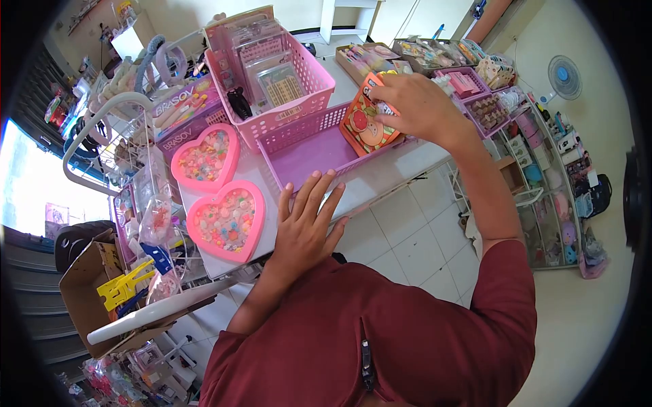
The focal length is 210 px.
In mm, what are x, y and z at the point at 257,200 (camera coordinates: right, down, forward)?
(-107, 3, 340)

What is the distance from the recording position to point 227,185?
340 millimetres

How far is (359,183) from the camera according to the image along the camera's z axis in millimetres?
403

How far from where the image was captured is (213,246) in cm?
31.9

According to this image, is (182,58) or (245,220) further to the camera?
(182,58)

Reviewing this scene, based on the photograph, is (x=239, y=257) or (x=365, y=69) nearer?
(x=239, y=257)

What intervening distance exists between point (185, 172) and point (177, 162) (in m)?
0.032

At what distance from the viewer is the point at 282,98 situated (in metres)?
0.379

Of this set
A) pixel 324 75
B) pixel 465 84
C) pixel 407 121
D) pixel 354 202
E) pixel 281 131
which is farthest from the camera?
pixel 465 84

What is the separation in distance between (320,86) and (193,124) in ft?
0.834

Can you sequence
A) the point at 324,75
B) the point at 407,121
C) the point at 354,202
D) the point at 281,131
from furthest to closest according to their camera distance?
the point at 354,202 → the point at 281,131 → the point at 324,75 → the point at 407,121

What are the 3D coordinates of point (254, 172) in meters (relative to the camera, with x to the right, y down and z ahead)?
(-0.130, -0.052, 0.391)

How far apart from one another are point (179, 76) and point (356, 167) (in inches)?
21.35

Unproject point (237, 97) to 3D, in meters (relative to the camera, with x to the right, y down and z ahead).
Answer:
(-0.176, -0.213, 0.376)

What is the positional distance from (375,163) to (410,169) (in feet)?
0.267

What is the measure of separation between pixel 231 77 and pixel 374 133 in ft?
1.146

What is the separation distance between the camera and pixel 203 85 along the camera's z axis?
1.139 feet

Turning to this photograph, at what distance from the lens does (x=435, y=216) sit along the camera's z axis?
5.078ft

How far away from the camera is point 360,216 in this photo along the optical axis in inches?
56.26

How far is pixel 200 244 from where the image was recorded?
0.315 metres

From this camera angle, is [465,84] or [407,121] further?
[465,84]

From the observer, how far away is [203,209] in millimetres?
333

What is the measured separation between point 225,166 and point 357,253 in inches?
47.98
